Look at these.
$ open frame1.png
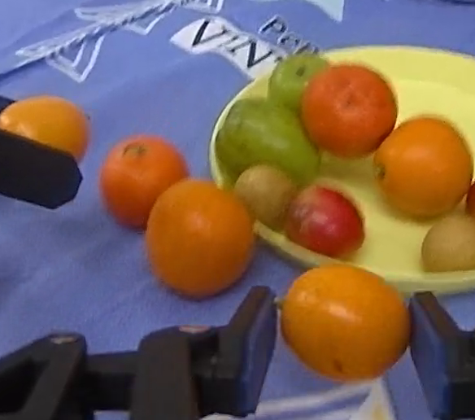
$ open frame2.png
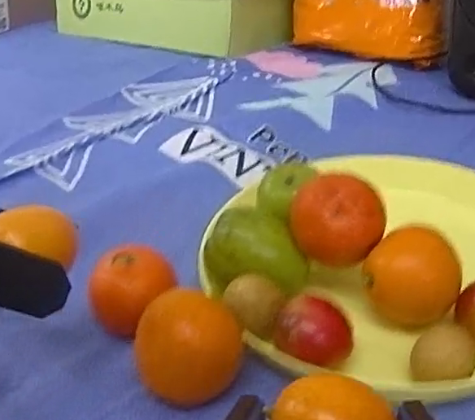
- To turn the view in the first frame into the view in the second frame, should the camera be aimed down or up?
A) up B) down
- A) up
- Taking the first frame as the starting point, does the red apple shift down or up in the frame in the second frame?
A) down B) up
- A) down
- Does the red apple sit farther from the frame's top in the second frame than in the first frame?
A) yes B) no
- A) yes
